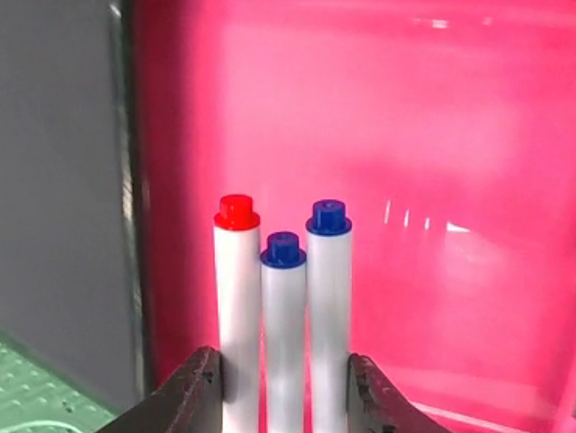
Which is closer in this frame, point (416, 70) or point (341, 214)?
point (341, 214)

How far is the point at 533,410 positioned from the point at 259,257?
4.99 inches

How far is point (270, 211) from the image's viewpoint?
22.5 centimetres

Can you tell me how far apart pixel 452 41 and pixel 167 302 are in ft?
0.431

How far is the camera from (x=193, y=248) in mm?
231

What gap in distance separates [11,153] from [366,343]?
150mm

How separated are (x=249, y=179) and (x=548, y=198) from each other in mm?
101

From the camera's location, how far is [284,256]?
12.8cm

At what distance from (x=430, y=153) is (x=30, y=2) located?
13.5 centimetres

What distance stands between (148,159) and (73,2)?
0.167 ft

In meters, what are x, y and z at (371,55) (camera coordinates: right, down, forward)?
(0.026, -0.049, 0.193)

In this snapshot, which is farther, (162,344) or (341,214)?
(162,344)

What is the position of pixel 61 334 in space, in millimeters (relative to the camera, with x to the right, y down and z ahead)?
(-92, 48, 244)

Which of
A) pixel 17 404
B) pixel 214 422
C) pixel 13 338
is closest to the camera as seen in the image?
pixel 214 422

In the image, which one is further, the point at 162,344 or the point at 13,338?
the point at 13,338

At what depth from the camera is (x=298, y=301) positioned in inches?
5.14

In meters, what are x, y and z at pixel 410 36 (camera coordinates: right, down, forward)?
(0.036, -0.053, 0.186)

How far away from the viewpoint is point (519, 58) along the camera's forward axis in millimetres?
175

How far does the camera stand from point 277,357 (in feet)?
0.441

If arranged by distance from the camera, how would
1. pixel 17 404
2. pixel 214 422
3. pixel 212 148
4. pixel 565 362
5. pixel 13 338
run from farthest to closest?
pixel 17 404 > pixel 13 338 > pixel 212 148 > pixel 565 362 > pixel 214 422

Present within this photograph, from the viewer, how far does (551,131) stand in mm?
177

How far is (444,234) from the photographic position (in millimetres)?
202

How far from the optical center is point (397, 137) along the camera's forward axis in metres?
0.199
